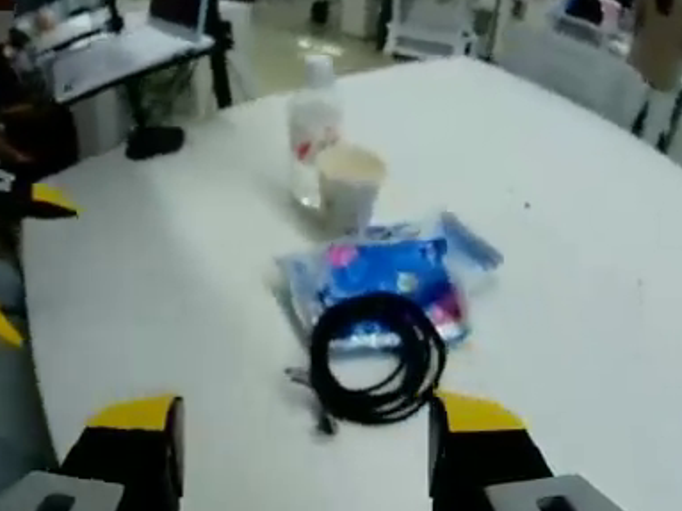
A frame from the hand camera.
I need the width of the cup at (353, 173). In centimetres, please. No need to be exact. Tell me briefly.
It's about 6 centimetres across.
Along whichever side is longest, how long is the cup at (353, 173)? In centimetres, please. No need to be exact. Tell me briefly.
9 centimetres or so.
